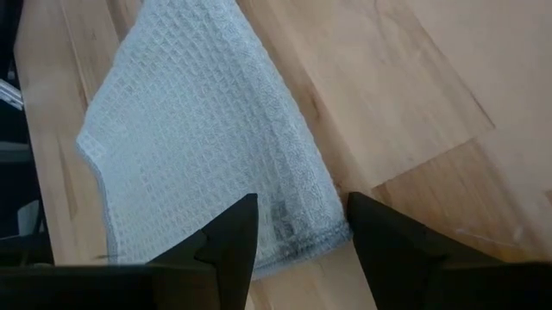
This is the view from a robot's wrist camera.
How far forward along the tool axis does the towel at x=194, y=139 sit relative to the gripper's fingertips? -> Estimated 2.1 inches.
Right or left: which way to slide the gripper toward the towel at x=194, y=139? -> Easy: left.
